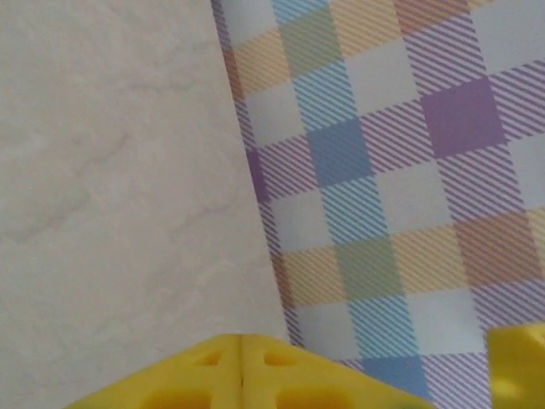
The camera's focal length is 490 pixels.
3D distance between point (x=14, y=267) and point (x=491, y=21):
24 in
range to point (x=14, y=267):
15 in
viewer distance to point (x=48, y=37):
18 in
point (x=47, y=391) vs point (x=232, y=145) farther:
point (x=232, y=145)
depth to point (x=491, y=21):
24 in
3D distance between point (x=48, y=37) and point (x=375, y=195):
19 in
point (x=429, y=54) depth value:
26 in
